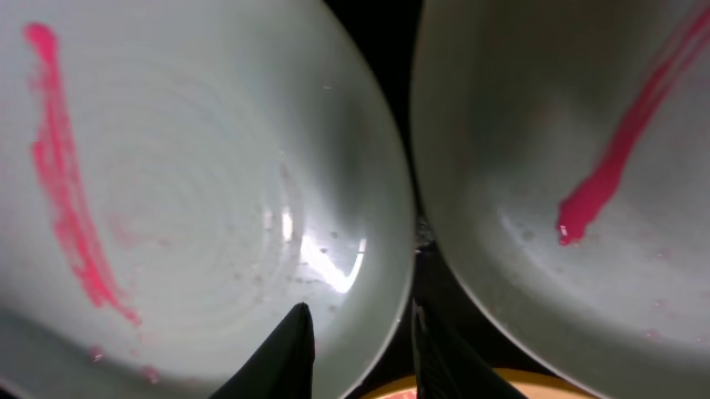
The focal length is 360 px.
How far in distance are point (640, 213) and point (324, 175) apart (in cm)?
9.8

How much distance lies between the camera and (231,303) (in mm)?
139

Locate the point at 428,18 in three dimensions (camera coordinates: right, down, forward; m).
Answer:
(0.021, -0.049, 0.098)

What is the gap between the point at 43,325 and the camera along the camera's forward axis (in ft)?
0.496

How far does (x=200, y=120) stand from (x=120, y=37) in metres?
0.033

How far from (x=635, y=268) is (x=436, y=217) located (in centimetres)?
6.6

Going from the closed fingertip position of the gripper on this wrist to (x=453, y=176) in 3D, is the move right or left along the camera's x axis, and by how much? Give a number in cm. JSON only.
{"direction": "right", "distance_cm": 3.1}

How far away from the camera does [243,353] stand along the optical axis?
14.5 centimetres

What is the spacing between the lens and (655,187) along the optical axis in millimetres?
106

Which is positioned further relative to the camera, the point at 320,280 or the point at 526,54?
the point at 320,280

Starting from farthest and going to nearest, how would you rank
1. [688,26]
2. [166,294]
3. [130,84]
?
[166,294] > [130,84] > [688,26]

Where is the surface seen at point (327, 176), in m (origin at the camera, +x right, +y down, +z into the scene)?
(-0.008, -0.007, 0.115)

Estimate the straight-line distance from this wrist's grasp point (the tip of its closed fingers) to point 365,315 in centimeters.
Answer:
3.0

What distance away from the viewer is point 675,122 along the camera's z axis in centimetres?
9.9

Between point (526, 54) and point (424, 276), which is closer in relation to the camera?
point (526, 54)

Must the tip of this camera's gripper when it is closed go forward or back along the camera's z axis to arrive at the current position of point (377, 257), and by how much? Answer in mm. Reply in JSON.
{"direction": "forward", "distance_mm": 24}

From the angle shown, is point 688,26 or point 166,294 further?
point 166,294

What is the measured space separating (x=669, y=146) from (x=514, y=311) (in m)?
0.066

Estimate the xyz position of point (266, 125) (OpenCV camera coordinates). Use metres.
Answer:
(-0.027, -0.023, 0.113)

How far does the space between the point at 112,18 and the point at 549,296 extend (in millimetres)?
162

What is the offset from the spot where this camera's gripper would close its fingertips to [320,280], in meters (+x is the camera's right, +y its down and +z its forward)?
(-0.011, -0.005, 0.034)

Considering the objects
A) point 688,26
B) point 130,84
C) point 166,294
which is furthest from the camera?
point 166,294

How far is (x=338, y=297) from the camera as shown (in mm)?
128

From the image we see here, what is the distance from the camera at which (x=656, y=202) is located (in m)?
0.107

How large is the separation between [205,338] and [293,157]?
0.087 m

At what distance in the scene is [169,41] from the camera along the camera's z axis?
108mm

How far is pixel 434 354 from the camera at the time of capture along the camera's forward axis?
7.0 centimetres
